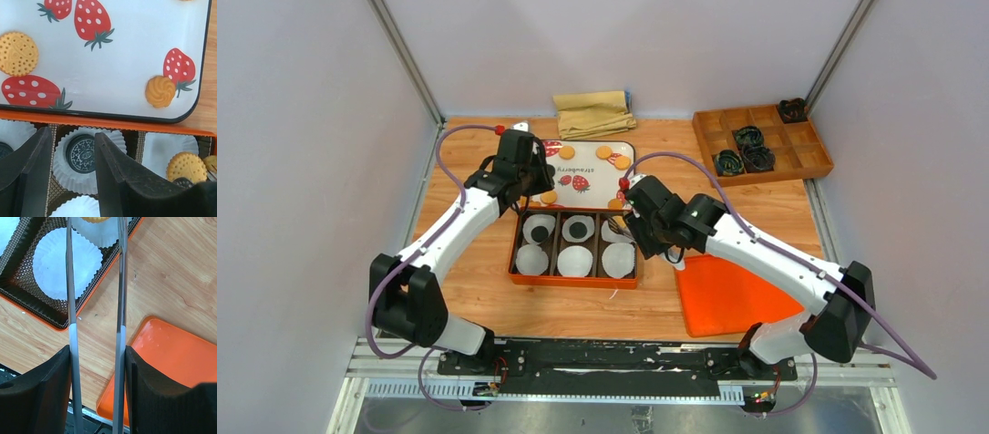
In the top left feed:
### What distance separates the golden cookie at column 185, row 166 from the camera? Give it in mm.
285 millimeters

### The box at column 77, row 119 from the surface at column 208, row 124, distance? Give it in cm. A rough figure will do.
22 centimeters

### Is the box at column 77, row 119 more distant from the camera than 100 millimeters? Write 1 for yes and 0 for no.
1

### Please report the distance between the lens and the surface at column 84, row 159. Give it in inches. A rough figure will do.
12 inches

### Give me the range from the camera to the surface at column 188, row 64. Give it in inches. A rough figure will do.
15 inches

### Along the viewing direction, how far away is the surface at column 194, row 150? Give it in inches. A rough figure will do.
14 inches

